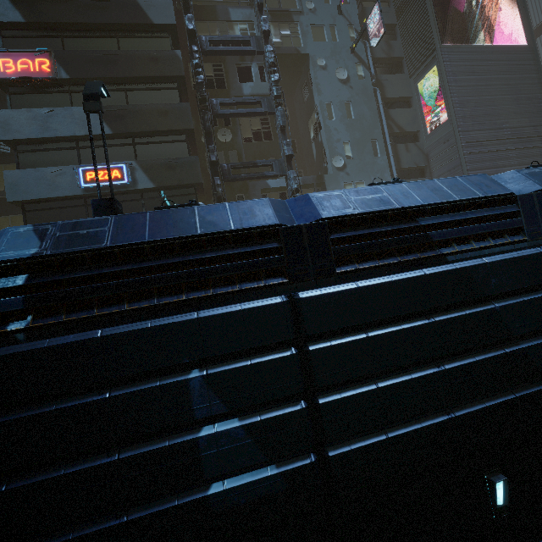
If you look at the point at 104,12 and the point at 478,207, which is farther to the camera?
the point at 104,12

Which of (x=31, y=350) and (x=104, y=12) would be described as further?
(x=104, y=12)

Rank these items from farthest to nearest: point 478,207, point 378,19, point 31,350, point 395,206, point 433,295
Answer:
1. point 378,19
2. point 478,207
3. point 395,206
4. point 433,295
5. point 31,350

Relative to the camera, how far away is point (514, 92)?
2088 cm

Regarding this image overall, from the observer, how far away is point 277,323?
15.7 ft

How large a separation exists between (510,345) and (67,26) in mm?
22689

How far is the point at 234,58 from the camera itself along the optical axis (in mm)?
18516

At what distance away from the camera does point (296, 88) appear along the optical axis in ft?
75.2

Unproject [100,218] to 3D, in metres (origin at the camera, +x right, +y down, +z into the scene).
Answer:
(-3.39, -1.05, 5.39)

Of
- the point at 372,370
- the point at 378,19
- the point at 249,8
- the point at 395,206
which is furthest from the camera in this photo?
the point at 378,19

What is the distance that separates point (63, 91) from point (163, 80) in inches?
196

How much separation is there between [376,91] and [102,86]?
21.5 metres

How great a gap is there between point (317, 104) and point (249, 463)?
22.2m

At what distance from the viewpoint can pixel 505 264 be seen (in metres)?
5.80

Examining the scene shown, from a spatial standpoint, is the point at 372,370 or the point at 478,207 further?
the point at 478,207

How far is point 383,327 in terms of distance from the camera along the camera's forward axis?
5.25m

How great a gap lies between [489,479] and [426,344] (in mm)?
3081

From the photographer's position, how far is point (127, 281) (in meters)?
4.82

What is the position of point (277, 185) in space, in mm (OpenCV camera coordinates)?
(429, -5751, 18312)

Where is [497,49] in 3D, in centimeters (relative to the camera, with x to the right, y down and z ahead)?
(1750, -1711, 2094)

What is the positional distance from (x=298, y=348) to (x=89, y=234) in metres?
4.51

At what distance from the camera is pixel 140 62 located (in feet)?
47.1

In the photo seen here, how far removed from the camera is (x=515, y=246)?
6.42m
